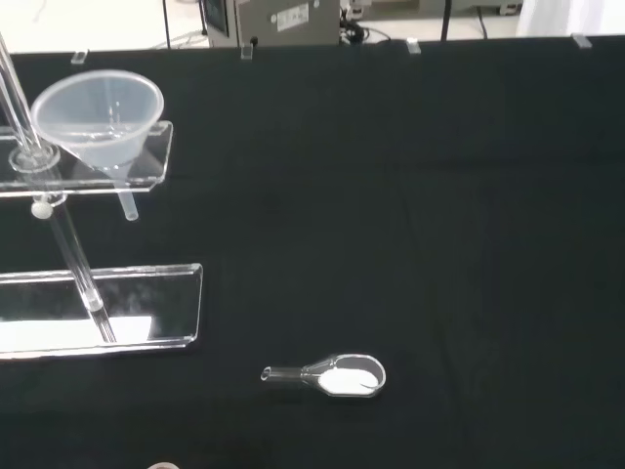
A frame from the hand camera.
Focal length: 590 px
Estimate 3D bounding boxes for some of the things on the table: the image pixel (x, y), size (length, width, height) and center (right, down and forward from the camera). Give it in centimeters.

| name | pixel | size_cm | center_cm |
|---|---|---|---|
| clear glass scoop | [352, 375] | [10.6, 2.9, 1.9] | [0.9, 12.2, 51.7] |

